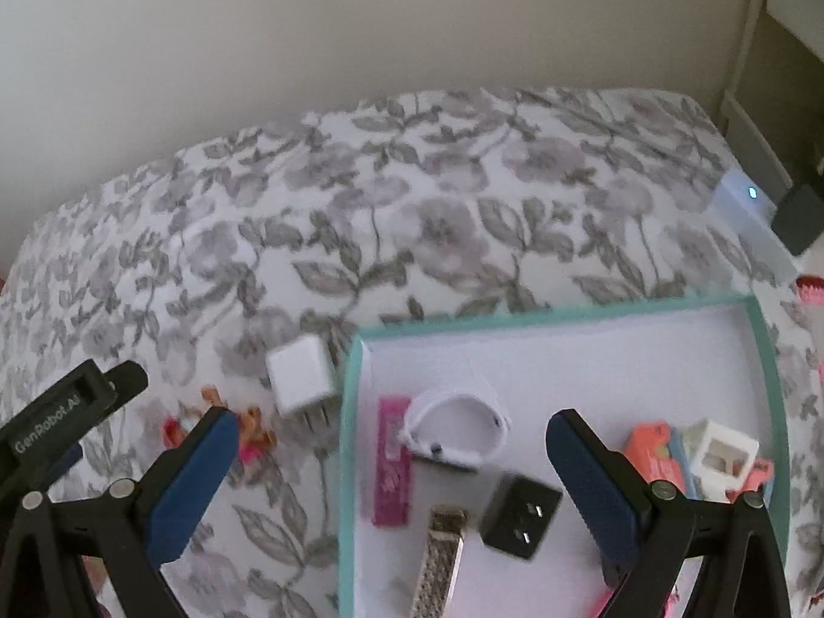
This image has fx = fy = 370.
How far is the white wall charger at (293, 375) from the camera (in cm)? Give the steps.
Actual size: about 4.4 cm
Endpoints: (270, 384), (333, 362)
Apparent size = sqrt((333 - 270)^2 + (384 - 362)^2) = 67 px
Depth = focal length * actual size / apparent size = 370 * 4.4 / 67 = 24.3 cm
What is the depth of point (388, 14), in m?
0.325
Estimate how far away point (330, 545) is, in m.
0.201
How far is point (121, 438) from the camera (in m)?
0.265
